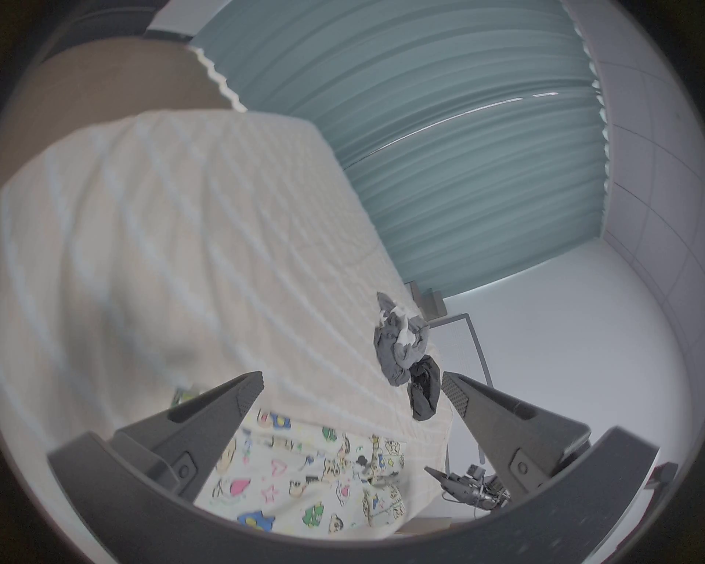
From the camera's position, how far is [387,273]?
110.7 centimetres

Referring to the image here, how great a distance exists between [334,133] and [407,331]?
1.293 m

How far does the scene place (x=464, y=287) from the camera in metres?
1.946

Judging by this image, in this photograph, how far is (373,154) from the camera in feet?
3.799

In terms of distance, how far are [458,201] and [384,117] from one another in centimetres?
83.2

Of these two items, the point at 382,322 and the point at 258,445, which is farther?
the point at 382,322

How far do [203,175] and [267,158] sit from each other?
0.229 metres

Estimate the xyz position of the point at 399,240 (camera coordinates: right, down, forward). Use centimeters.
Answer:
(41.6, -35.9, 161.6)

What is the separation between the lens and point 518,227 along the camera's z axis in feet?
4.470

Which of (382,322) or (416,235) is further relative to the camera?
(416,235)

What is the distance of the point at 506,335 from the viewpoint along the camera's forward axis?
4.577 ft

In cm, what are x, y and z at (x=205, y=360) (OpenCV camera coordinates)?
(-16.8, 9.0, 17.5)

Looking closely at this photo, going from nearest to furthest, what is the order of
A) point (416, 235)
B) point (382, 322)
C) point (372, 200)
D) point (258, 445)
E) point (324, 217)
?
point (258, 445) → point (324, 217) → point (382, 322) → point (372, 200) → point (416, 235)

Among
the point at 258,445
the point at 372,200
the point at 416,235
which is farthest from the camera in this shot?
the point at 416,235

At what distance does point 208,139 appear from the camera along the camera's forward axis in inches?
9.86

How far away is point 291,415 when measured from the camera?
244 mm

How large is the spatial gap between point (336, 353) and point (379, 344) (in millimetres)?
242

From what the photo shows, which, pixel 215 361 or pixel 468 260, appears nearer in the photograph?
pixel 215 361

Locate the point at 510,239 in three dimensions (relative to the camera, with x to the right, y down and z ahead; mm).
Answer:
(1507, -401, 1460)

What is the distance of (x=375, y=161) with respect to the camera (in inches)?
46.90

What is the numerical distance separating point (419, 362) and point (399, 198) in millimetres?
1154

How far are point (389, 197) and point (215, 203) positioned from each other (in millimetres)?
1330

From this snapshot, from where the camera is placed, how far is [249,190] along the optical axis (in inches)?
12.92
